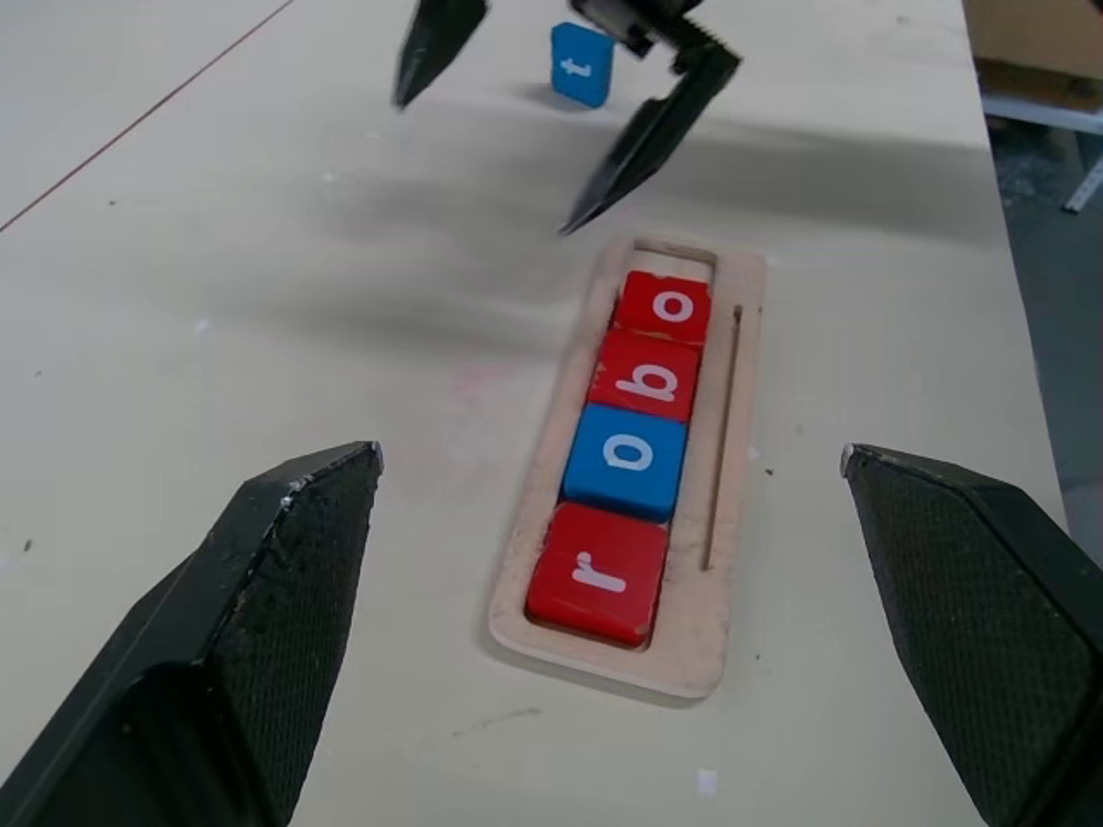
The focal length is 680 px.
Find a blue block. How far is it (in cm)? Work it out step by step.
Location: (626, 455)
Endpoints: (573, 448), (680, 475)
Apparent span = √((680 - 573)² + (475 - 448)²) = 110 px
Actual span ≈ 2.9 cm
Distance from the camera = focal length × actual span / apparent span = 680 × 2.9 / 110 = 17.9 cm
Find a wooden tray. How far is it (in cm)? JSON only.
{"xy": [679, 662], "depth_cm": 15.4}
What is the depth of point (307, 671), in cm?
7.3
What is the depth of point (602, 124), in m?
0.296
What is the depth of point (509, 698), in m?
0.149
